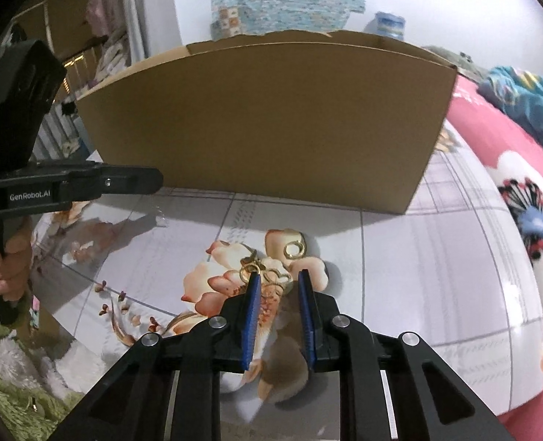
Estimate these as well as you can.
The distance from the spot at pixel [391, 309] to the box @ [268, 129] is 12.6 cm.
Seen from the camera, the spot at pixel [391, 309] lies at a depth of 10.9 cm.
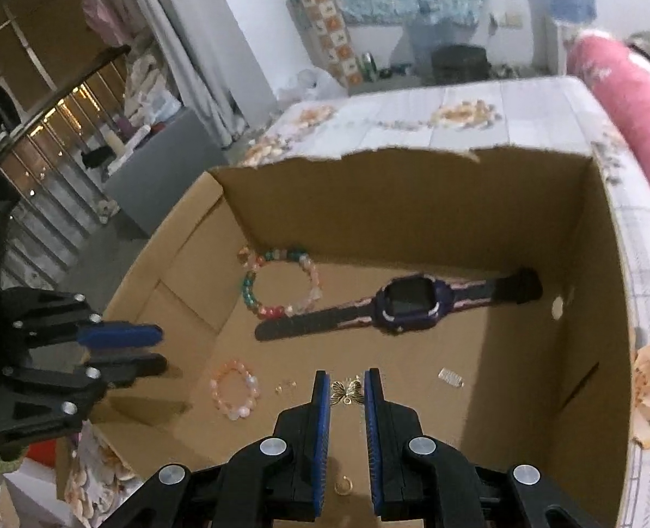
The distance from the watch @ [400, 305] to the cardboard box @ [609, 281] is 14.8 cm.
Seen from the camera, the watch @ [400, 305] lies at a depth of 23.3 cm.
